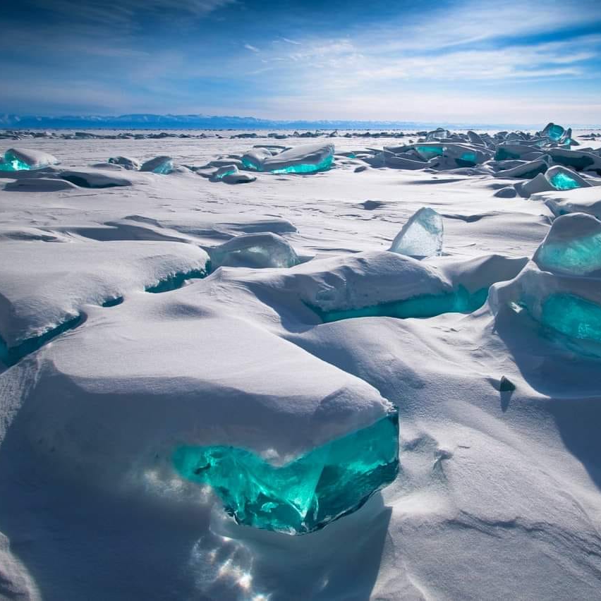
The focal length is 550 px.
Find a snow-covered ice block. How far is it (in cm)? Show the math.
Pixel: (211, 414)
Endpoints: (41, 374), (396, 458)
Span in the image = sqrt((396 - 41)^2 + (458 - 374)^2) = 365 px
Real span: about 95.8 cm
Distance = focal length * real span / span in the image = 550 * 95.8 / 365 = 144.4 cm
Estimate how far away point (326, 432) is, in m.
1.36
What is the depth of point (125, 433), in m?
1.44
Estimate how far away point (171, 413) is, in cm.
143.7
